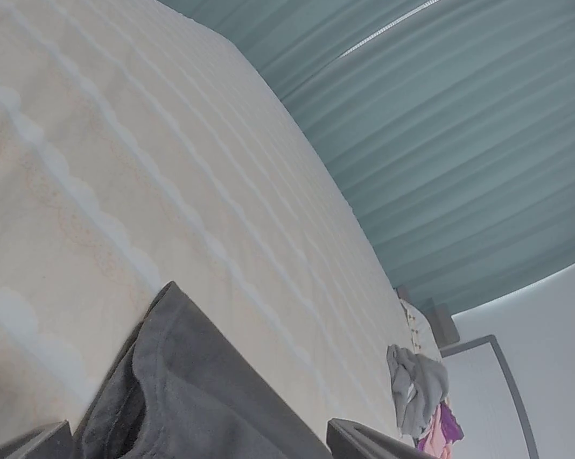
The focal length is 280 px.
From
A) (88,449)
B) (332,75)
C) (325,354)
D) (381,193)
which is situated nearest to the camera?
(88,449)

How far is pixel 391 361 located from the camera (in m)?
0.63

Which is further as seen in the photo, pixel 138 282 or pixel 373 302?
pixel 373 302

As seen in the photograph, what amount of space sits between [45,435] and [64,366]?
3.9cm

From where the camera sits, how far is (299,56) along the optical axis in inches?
55.10

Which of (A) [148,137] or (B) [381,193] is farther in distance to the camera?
(B) [381,193]

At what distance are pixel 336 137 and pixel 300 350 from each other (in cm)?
144.9

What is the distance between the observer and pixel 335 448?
80mm

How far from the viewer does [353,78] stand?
4.654 feet

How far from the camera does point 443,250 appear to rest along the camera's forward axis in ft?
5.59

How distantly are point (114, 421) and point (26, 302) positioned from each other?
0.213ft

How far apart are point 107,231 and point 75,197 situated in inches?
1.09

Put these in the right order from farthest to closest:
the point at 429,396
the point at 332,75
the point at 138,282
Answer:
1. the point at 332,75
2. the point at 429,396
3. the point at 138,282

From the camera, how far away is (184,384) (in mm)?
118

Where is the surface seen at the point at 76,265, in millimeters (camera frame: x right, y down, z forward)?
(-101, 14, 109)

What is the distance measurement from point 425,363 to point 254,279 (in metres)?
0.59

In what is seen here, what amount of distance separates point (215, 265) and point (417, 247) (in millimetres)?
1742

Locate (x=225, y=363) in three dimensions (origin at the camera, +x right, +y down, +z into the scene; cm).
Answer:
(-3.5, 8.1, 15.5)

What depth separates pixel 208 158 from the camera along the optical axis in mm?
294

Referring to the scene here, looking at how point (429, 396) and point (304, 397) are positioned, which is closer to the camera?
point (304, 397)

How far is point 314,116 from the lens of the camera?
152.3cm

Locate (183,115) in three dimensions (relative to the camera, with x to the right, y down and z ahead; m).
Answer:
(-0.109, -0.134, 0.299)

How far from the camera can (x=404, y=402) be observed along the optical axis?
0.53 meters
